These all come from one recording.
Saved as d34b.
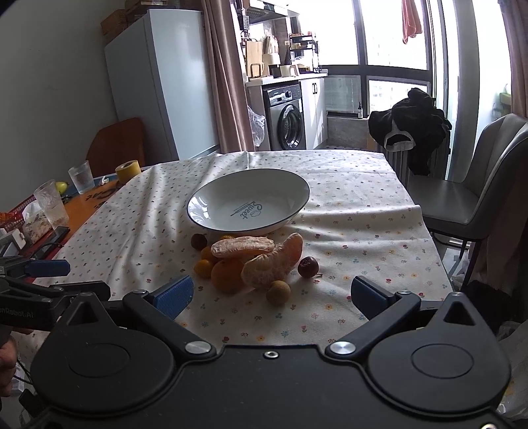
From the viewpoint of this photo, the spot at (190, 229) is 40.0cm away.
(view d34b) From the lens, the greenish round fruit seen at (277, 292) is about 25.4cm away.
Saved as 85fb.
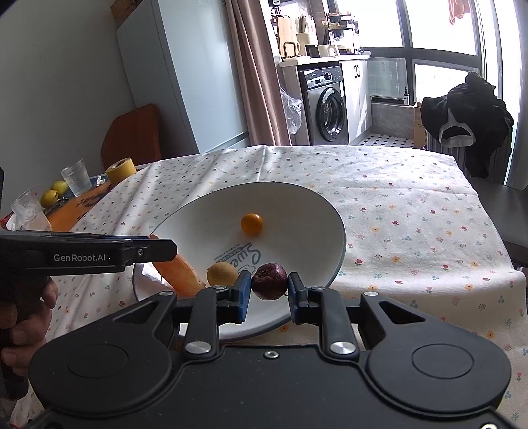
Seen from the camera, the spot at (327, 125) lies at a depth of 175.4cm.
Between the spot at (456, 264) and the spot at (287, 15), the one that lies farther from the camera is the spot at (287, 15).
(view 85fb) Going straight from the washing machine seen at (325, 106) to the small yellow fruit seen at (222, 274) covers 176.4cm.
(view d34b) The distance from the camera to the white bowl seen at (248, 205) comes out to 44.0cm.
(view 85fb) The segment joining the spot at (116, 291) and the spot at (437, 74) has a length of 287.5cm.
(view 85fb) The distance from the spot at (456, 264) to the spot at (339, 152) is 30.7cm.
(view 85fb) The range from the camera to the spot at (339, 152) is 43.6cm.
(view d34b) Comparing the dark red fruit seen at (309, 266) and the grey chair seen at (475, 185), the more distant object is the grey chair.
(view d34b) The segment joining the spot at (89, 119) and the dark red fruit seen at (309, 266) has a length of 153.7cm.
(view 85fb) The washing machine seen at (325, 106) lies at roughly 166.9cm from the camera.
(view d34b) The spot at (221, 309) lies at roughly 26.3cm from the camera.
